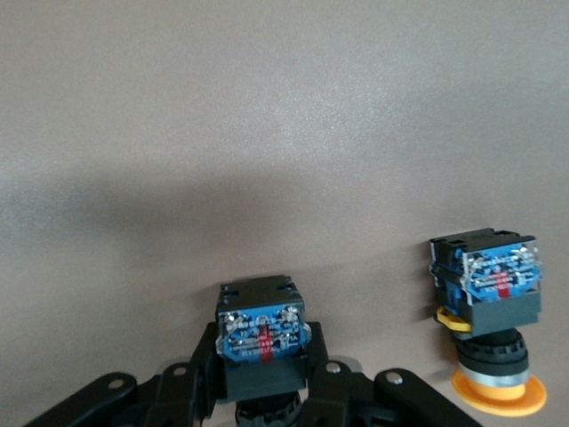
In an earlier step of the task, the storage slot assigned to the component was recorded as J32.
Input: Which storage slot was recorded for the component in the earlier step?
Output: Slot J32
Input: I'd like the distance from the camera to the surface at (x=236, y=120). [mm] Number only.
Output: 147
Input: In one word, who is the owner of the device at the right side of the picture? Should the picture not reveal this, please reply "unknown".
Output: Unknown
Input: i need the depth for the orange-yellow cap seen at (x=500, y=401)
[mm] Number only.
Output: 151
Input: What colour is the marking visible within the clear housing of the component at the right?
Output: Red
Input: how far is it the surface at (x=164, y=291) to the surface at (x=432, y=391)
[mm] Number only.
Output: 114
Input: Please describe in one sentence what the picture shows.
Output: Above a plain greyish surface, a black gripper is visible at the bottom edge with a switch-like component with a clear, blue-tinted housing between its jaws, while a similar component with an orange-yellow round end lies to the right.
Input: Give the 3D distance separating the surface at (x=72, y=268) and the orange-yellow cap seen at (x=500, y=401). [mm] Number only.
Output: 197
